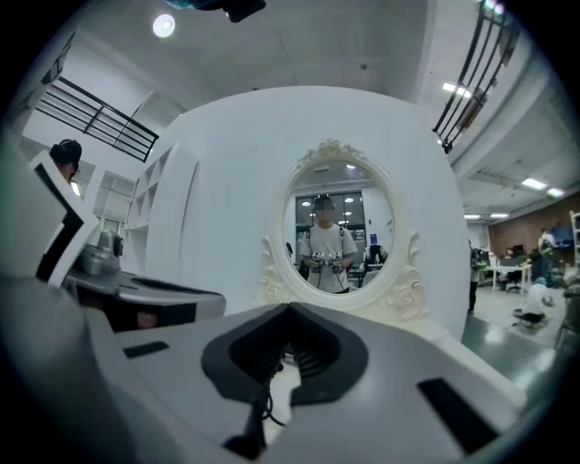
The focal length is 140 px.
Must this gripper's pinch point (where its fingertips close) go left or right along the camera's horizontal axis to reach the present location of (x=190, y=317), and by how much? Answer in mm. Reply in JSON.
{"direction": "left", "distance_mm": 70}

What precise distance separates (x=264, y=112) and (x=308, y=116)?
398 mm

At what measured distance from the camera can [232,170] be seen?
78.7 cm

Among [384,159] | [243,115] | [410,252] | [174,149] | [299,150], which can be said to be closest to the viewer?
[410,252]

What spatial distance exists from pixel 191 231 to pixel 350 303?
1.023m

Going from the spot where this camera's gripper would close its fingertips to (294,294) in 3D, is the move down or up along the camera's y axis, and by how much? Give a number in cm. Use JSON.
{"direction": "down", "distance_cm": 18.7}

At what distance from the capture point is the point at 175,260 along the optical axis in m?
0.808

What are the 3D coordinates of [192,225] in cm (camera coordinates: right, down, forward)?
(-69.4, -6.2, 84.1)

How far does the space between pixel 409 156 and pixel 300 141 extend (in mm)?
526

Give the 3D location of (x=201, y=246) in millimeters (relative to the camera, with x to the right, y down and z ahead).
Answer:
(-566, 77, 774)

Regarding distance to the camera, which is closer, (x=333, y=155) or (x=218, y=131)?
(x=333, y=155)

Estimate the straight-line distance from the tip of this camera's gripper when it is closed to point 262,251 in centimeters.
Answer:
48.6

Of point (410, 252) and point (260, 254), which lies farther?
point (260, 254)

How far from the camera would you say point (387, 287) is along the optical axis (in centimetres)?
40.1

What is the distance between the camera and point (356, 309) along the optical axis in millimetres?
419

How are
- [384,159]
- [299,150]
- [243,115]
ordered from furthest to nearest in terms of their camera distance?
1. [243,115]
2. [299,150]
3. [384,159]

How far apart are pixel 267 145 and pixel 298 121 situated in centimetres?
22.8

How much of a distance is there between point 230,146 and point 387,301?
49.66 inches

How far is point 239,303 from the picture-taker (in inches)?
24.04

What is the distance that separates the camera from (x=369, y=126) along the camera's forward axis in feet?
1.673

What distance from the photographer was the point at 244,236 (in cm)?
66.4

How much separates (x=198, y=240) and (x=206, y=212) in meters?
0.191

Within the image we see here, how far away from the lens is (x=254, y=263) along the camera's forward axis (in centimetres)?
61.7

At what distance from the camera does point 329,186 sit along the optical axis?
0.582m

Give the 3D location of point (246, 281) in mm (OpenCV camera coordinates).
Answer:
(-215, 228, 618)

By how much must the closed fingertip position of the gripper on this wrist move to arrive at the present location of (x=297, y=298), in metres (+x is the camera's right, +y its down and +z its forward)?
(0.034, 0.201, 0.398)

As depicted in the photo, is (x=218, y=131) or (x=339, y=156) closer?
(x=339, y=156)
